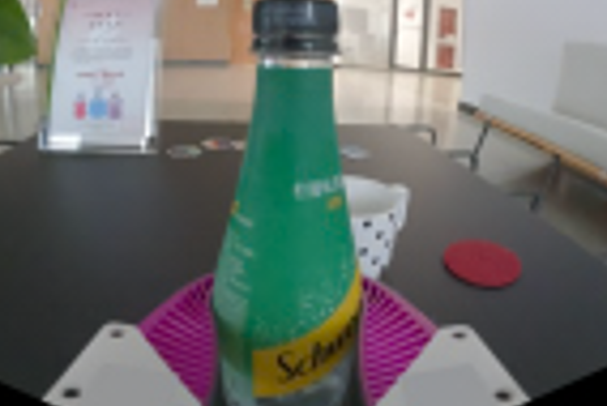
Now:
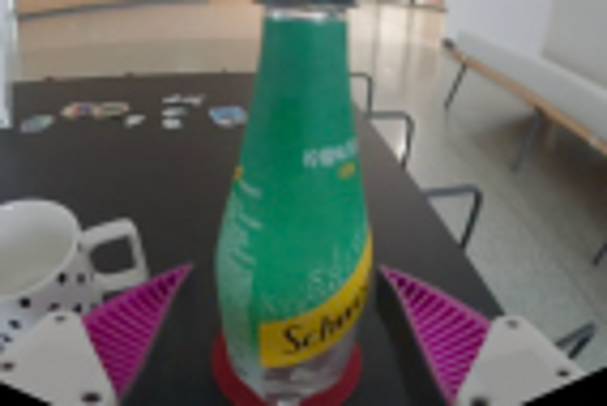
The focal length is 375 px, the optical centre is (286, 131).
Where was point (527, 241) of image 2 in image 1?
hidden
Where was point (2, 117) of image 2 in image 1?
[147, 143]
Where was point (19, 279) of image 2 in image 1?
hidden
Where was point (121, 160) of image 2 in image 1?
hidden
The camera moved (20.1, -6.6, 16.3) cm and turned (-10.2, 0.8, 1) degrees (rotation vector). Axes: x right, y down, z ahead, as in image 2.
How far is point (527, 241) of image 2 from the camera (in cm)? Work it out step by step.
Match in image 1: hidden, so can't triangulate
Depth ≈ 82.6 cm
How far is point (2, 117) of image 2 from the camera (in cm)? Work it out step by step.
Match in image 1: (147, 143)
Lens distortion: too large to triangulate
Depth ≈ 47.8 cm
